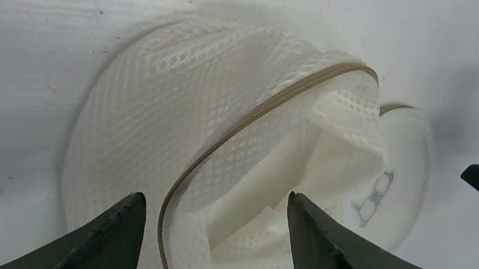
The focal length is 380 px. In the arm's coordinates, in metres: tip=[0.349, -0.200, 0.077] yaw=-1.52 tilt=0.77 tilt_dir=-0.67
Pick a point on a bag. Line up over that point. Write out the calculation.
Bag: at (215, 118)
Spot straight below the gripper: (168, 158)
Offset right in the picture ≈ 0.024 m
Offset up in the picture ≈ 0.019 m
Picture right, in the arm's axes = (cos(yaw), sin(yaw)) = (cos(-1.52), sin(-1.52)) = (0.051, -0.999)
Picture up, in the arm's axes = (-sin(yaw), cos(yaw)) = (0.999, 0.051)
Move = offset right × picture right + offset up × picture up = 0.024 × (0.051, -0.999) + 0.019 × (0.999, 0.051) = (0.020, -0.023) m
New position = tip + move = (0.349, -0.200) + (0.020, -0.023) = (0.369, -0.223) m
Length of the move = √(0.020² + (-0.023)²) = 0.030 m
Lined up to begin with (within 0.02 m)? 0.030 ≥ 0.02, so no
